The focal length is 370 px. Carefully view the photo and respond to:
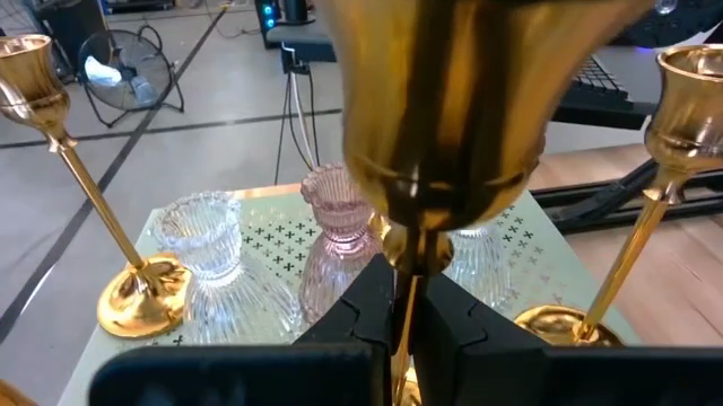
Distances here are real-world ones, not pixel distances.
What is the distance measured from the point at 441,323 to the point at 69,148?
191 millimetres

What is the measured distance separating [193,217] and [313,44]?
0.647 m

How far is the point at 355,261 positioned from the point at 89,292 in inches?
68.68

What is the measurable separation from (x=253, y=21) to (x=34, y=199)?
3.265 metres

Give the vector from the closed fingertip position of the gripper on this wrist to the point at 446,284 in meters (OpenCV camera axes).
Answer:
(0.009, -0.001, -0.026)

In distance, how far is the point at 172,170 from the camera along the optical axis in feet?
7.050

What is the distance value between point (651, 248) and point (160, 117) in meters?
2.968

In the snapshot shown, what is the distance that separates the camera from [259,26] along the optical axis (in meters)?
4.201

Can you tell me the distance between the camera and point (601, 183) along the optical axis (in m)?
0.528

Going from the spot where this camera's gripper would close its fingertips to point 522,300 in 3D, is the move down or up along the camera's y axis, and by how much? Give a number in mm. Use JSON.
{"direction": "down", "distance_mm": 39}

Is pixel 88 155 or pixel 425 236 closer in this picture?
pixel 425 236

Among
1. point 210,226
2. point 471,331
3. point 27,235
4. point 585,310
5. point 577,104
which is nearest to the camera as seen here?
point 471,331

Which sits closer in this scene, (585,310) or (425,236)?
(425,236)

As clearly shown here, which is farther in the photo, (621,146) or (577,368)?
(621,146)

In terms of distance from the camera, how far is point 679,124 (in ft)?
0.343

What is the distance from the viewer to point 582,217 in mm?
459

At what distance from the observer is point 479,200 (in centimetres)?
6.7

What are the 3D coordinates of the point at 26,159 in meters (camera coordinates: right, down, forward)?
(-2.154, -0.300, 2.305)

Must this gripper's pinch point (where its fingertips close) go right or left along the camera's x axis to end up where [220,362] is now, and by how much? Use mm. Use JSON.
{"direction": "left", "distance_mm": 24}

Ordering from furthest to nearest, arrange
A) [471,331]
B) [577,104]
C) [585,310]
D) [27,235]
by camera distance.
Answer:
1. [27,235]
2. [577,104]
3. [585,310]
4. [471,331]

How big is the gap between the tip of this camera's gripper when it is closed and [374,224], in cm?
9.2

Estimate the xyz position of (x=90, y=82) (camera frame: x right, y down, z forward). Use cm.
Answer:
(-189.2, -85.6, 250.1)

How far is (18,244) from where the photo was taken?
5.682ft

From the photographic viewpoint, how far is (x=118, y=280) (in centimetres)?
24.3

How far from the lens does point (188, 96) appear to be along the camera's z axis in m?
2.913

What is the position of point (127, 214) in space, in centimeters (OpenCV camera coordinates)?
(-122.0, 4.3, 186.3)

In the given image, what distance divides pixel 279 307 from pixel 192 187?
2.026 metres
